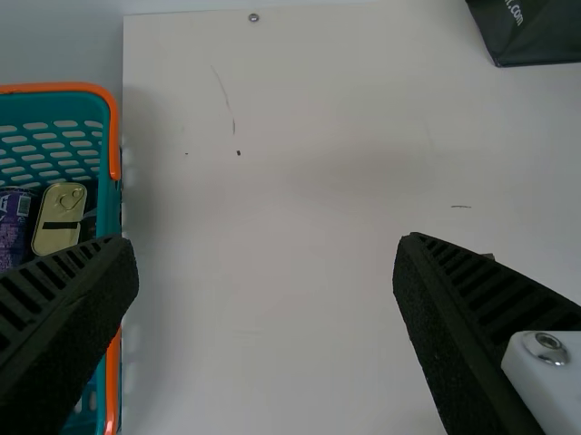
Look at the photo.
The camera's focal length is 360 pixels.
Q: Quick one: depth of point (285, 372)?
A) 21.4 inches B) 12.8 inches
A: B
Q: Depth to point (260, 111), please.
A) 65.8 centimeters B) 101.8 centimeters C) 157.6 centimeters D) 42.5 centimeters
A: D
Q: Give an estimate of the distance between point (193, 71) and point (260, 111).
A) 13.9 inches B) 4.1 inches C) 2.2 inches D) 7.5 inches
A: B
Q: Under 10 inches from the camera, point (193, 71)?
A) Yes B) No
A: B
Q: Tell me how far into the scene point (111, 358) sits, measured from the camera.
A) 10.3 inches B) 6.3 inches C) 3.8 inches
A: A
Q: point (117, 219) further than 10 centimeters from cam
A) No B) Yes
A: B
